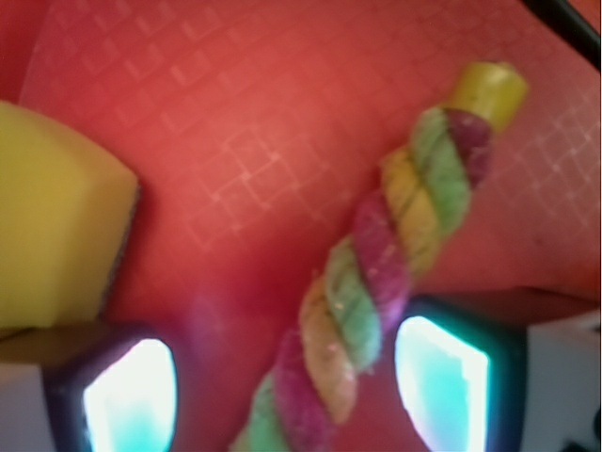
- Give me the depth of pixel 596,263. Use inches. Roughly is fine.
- Around 3 inches.
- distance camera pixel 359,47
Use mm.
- Estimated at 66 millimetres.
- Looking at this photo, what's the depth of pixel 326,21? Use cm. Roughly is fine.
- Around 7 centimetres.
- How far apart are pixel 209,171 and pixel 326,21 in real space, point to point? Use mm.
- They're about 42 millimetres apart.
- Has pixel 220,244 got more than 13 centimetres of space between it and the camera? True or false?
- False
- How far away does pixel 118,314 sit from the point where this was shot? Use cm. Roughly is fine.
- It's roughly 7 centimetres from the lens.
